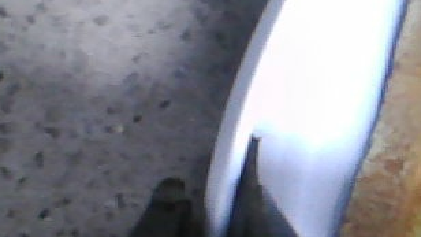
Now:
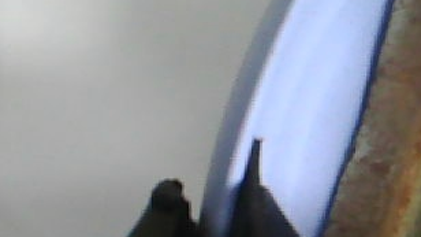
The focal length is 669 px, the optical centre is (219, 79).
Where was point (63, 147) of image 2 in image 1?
out of view
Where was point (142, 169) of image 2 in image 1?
out of view
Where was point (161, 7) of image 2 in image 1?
out of view
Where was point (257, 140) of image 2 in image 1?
moved
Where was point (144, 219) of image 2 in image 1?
on the gripper
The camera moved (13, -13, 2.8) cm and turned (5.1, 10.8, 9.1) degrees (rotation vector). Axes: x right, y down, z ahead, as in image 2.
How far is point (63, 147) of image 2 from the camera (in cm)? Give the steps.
In image 1: out of view, so can't triangulate
Depth ≈ 21.6 cm
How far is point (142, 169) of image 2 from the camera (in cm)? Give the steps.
In image 1: out of view, so can't triangulate
Depth ≈ 23.5 cm
